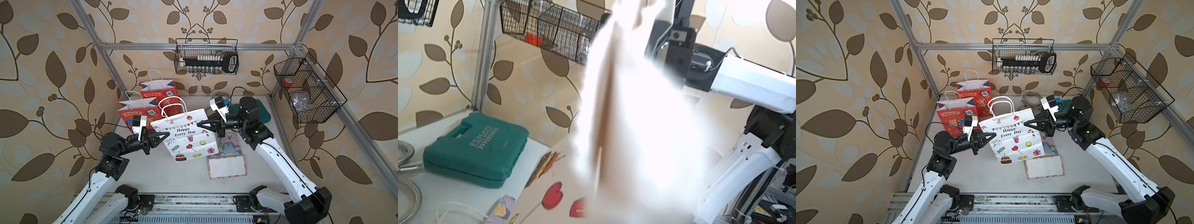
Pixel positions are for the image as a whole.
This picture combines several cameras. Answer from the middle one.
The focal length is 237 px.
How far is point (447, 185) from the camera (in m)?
0.539
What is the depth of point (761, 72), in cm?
36.9
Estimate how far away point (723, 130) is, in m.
0.747
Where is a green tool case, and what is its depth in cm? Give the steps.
Location: (478, 151)
Edge pixels: (439, 137), (516, 162)
Span in the image = sqrt((516 - 439)^2 + (162 - 137)^2) = 81 px
Actual span ≈ 19.7 cm
Depth = focal length * actual span / span in the image = 237 * 19.7 / 81 = 57.6 cm
